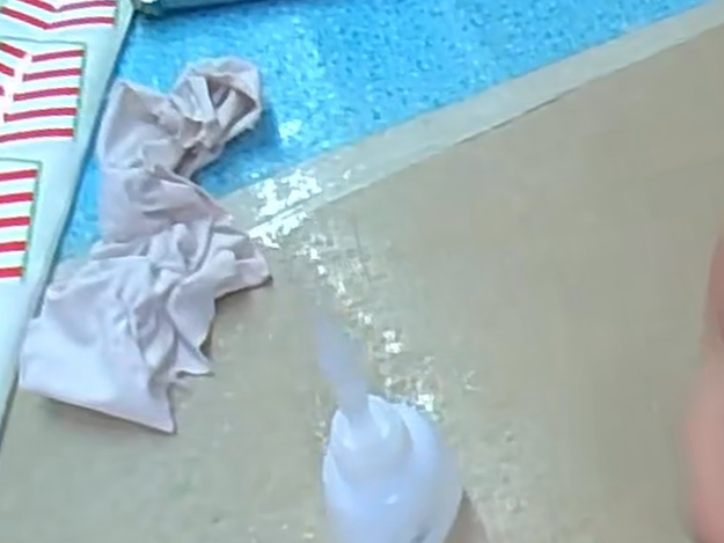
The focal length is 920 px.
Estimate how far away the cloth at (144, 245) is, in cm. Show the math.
Edge pixels: (239, 58), (114, 417)
Physical size ≈ 11.6 cm
Size in the image = sqrt((239 - 114)^2 + (417 - 58)^2) = 380 px
Distance from the camera = focal length * physical size / size in the image = 920 * 11.6 / 380 = 28.1 cm
